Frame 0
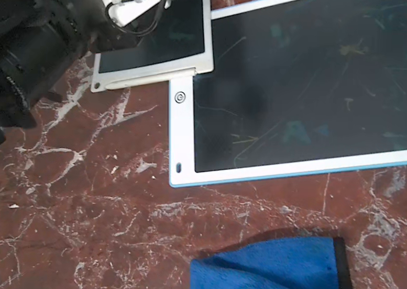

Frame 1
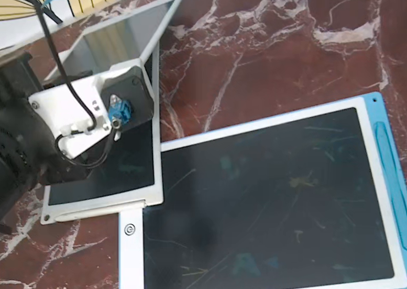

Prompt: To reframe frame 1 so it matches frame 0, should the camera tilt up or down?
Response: down

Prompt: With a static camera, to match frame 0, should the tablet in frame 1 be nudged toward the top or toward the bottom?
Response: toward the top

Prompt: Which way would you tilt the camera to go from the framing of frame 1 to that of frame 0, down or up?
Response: down

